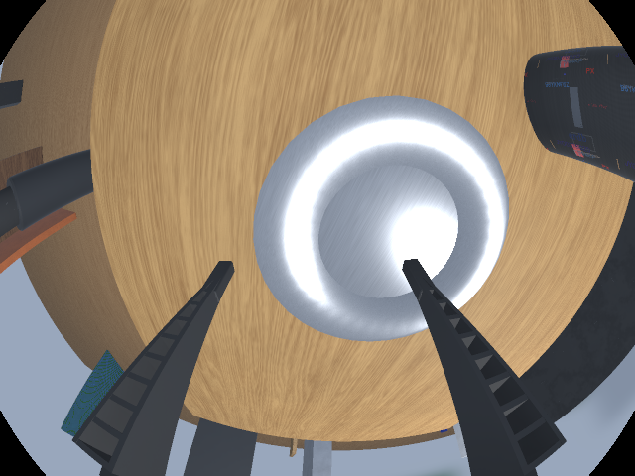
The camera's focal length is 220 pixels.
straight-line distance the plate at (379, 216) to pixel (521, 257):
14 cm
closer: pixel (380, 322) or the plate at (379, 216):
the plate at (379, 216)
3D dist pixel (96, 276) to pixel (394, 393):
189 cm
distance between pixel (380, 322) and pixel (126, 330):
216 cm
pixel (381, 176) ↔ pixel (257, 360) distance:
19 cm
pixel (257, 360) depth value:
19 cm
